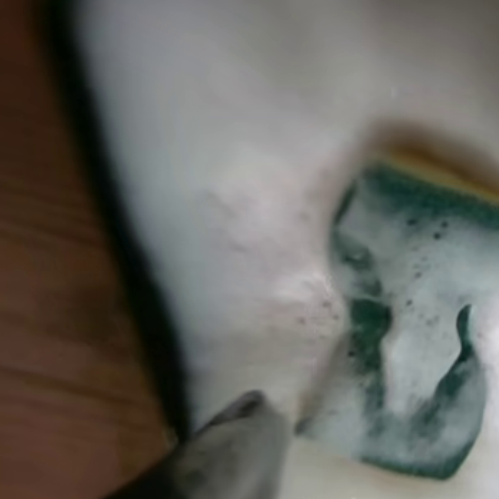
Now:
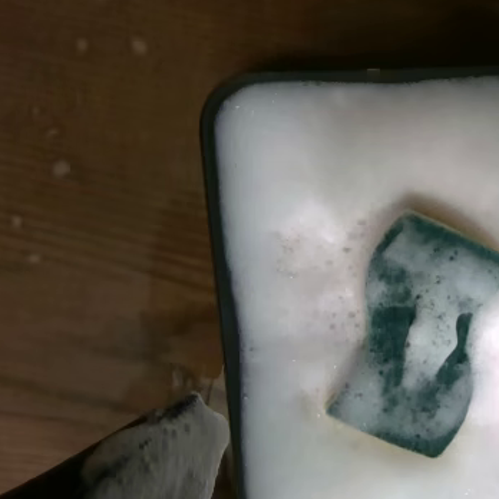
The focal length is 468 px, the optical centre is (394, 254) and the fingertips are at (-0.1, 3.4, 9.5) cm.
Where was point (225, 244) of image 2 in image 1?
[125, 214]
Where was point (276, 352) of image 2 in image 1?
[227, 352]
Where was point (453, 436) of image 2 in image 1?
[467, 453]
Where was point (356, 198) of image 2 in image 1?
[315, 134]
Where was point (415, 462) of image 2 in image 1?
[419, 489]
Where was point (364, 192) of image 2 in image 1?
[329, 126]
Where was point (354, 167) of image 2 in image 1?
[308, 90]
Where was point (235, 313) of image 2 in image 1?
[161, 305]
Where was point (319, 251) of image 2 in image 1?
[270, 217]
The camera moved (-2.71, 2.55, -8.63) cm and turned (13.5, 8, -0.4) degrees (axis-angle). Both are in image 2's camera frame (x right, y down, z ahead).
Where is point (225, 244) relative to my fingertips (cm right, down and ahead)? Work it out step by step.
Match in image 1: (125, 214)
Lens distortion: small
Corrected for the turn = (125, 214) rotated by (-13.5, -8, 0.4) degrees = (27, 324)
Parallax in x = 27 - 225 = -198 px
Pixels from centre = 27 - 394 = -367 px
Depth = (focal length · move right - pixels from centre · move ahead) / parallax = (468 · (-2.71) - (-367) · (-8.63)) / (-198) = (-1268.28 - 3167.21) / (-198) = -4435.49 / (-198) = 22.4 cm
Right of the camera = (x - centre x) · depth / focal length = (225 - 394) · 22.4 / 468 = -8.1 cm
Down from the camera = (y - centre y) · depth / focal length = (244 - 254) · 22.4 / 468 = -0.5 cm
From the fingertips = (right, down, depth) - fingertips = (-8.1, -0.5, 22.4) - (-0.1, 3.4, 9.5) = (-8.0, -3.9, 12.9) cm
If I closed now, would that point be between the fingertips? no
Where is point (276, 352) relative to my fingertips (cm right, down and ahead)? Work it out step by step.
Match in image 1: (227, 352)
Lens distortion: small
Corrected for the turn = (227, 352) rotated by (-13.5, -8, 0.4) degrees = (129, 485)
Parallax in x = 129 - 276 = -147 px
Pixels from centre = 129 - 394 = -265 px
Depth = (focal length · move right - pixels from centre · move ahead) / parallax = (468 · (-2.71) - (-265) · (-8.63)) / (-147) = (-1268.28 - 2286.95) / (-147) = -3555.23 / (-147) = 24.2 cm
Right of the camera = (x - centre x) · depth / focal length = (276 - 394) · 24.2 / 468 = -6.1 cm
Down from the camera = (y - centre y) · depth / focal length = (352 - 254) · 24.2 / 468 = 5.1 cm
From the fingertips = (right, down, depth) - fingertips = (-6.1, 5.1, 24.2) - (-0.1, 3.4, 9.5) = (-6.0, 1.7, 14.7) cm
If I closed now, would that point be between the fingertips? no
